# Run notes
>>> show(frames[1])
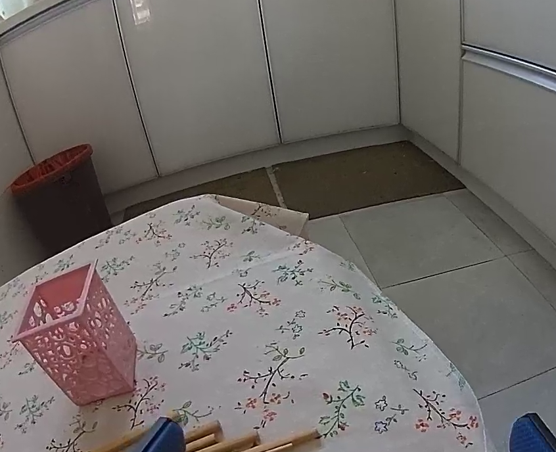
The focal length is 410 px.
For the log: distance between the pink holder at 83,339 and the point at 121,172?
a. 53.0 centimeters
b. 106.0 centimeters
b.
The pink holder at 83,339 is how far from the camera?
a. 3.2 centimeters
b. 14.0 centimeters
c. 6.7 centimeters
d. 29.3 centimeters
d.
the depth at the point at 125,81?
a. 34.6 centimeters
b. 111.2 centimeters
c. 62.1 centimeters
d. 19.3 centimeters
b.
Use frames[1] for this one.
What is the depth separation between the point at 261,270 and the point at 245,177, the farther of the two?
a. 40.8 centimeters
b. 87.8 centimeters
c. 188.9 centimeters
b.
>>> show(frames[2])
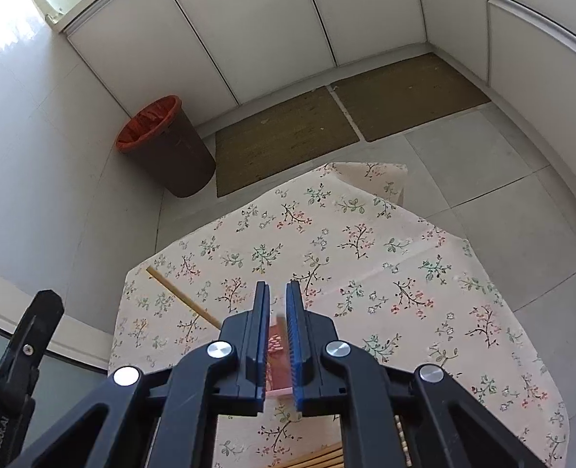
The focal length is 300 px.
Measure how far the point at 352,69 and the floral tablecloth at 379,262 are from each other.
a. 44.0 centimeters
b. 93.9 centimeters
b.
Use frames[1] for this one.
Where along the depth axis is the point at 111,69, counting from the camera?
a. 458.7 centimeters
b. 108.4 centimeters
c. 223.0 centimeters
b.
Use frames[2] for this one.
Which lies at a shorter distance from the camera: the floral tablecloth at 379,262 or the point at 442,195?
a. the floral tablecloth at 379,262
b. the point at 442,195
a.
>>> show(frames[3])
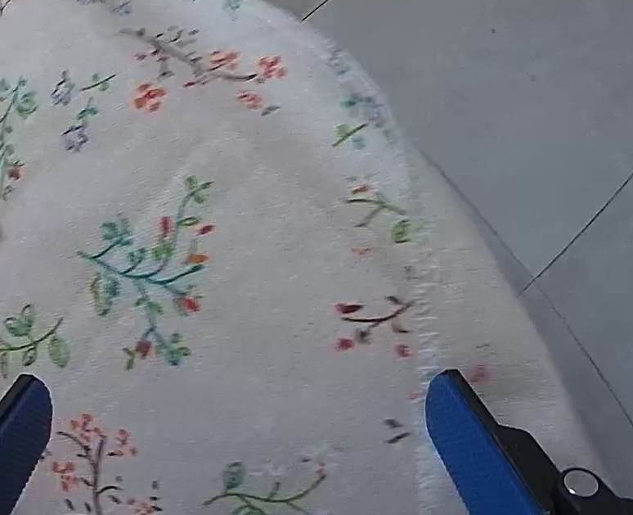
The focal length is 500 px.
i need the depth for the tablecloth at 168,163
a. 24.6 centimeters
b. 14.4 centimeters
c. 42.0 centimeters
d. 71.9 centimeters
b.
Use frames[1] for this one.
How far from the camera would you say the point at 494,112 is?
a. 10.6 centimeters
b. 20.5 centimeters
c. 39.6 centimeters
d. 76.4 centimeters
d.
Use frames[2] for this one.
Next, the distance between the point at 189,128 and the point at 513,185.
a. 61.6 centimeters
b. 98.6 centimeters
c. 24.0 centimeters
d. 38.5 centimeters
b.
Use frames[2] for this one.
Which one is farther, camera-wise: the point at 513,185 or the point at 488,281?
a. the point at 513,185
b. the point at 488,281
a.
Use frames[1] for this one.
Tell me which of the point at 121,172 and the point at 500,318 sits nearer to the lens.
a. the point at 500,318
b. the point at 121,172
a.
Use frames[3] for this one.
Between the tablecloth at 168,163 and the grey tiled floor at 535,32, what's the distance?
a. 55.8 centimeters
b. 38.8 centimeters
b.
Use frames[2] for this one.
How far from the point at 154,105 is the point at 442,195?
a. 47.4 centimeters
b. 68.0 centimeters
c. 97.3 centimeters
c.
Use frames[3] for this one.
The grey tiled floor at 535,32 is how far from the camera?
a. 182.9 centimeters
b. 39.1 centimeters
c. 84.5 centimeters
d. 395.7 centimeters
b.
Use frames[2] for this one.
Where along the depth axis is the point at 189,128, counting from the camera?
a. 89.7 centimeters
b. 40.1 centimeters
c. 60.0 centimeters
a.
